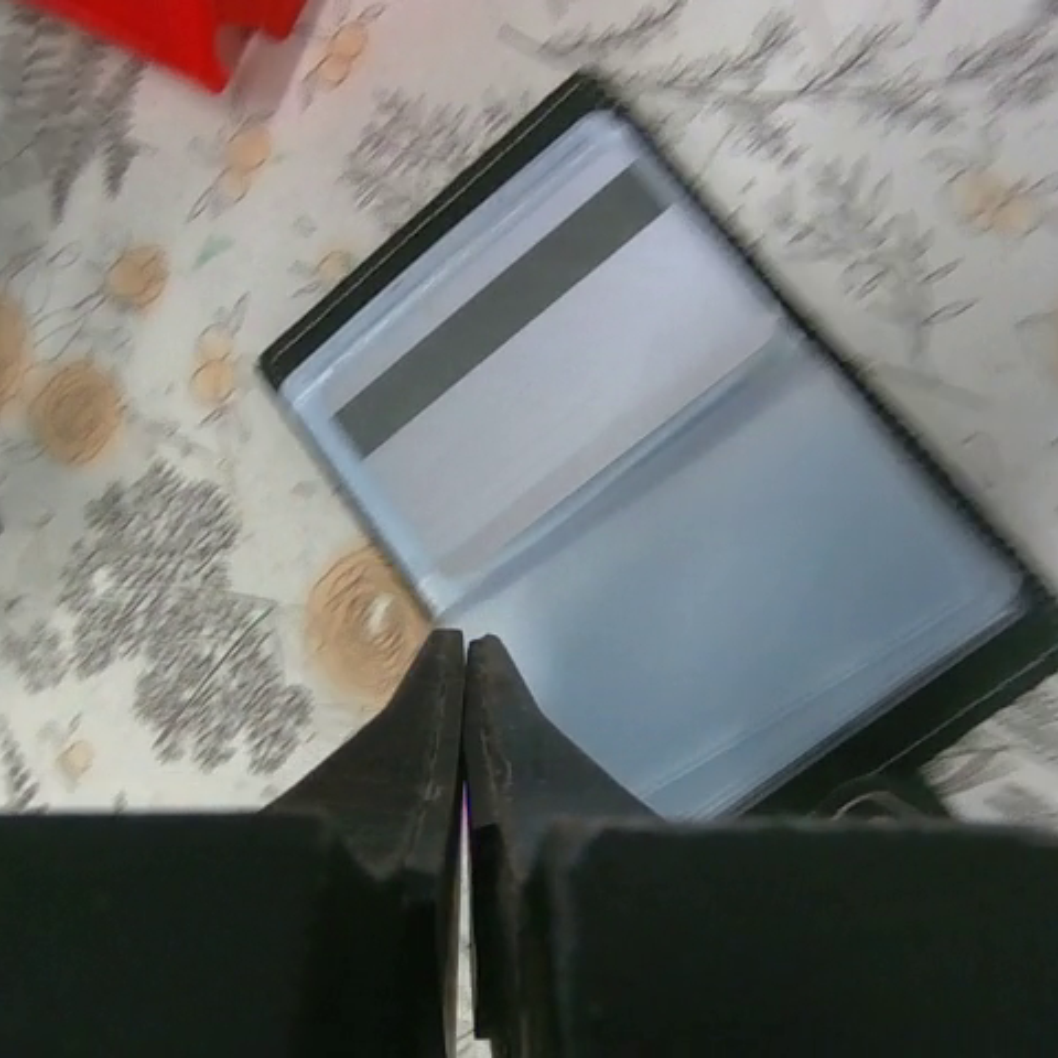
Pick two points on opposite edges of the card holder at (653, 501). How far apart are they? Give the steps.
Actual span ≈ 15.5 cm
Edge pixels: (409, 227), (893, 770)
Span in the image = √((893 - 409)² + (770 - 227)²) = 727 px
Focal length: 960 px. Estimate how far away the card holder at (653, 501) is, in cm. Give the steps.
Distance from the camera = focal length × actual span / span in the image = 960 × 15.5 / 727 = 20.5 cm
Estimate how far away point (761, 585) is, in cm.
18.8
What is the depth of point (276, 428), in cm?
23.5
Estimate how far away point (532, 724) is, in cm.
10.3
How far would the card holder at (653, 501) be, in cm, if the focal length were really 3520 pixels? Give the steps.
Distance from the camera = focal length × actual span / span in the image = 3520 × 15.5 / 727 = 75.0 cm
